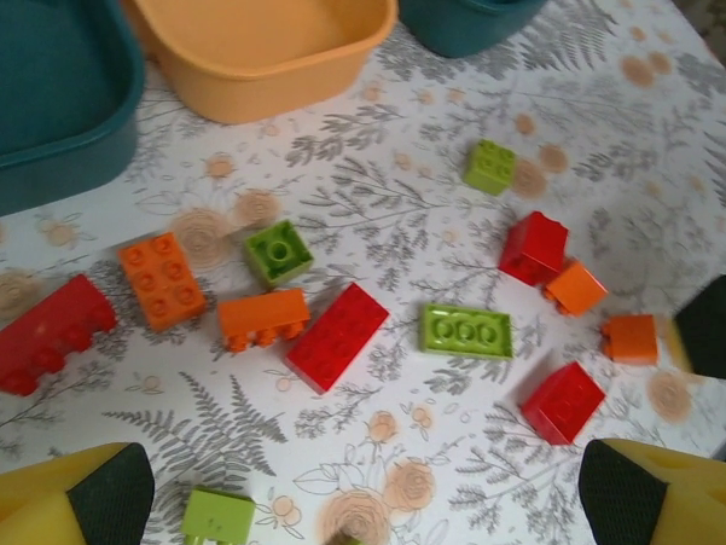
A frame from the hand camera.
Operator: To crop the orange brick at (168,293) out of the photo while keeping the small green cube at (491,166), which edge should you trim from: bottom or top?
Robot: bottom
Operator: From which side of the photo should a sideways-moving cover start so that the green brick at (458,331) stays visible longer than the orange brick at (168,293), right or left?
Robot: left
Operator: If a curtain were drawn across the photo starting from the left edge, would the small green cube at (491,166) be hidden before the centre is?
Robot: no
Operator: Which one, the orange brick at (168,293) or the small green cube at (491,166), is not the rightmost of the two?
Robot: the orange brick
